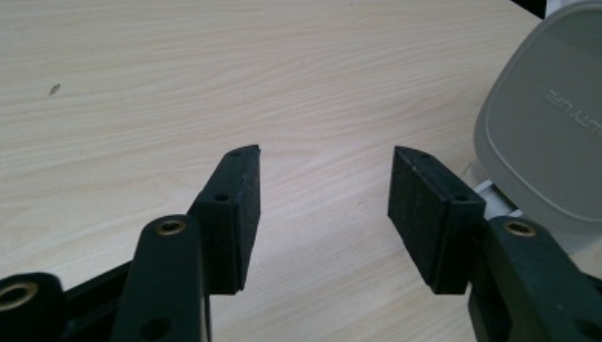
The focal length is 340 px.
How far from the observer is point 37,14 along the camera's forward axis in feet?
1.172

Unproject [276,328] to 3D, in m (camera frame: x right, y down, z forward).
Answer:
(-0.014, 0.093, 0.195)

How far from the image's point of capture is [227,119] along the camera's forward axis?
29.8cm

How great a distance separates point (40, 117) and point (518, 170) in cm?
33.3

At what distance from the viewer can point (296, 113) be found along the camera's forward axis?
12.45 inches

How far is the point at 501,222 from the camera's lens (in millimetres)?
73

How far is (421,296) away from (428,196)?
16.0 centimetres

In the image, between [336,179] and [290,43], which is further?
[290,43]

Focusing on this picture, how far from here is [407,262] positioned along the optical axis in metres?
0.233

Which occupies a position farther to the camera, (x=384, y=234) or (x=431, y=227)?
(x=384, y=234)

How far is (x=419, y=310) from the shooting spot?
213 mm

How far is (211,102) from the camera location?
12.17 inches

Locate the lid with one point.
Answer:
(556, 134)

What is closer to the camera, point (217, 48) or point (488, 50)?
point (217, 48)

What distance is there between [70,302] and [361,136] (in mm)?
270

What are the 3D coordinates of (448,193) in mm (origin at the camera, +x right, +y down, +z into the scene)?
(36, 5, 81)

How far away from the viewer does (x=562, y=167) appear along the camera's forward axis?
13.3 centimetres

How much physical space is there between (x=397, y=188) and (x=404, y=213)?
1.1 centimetres
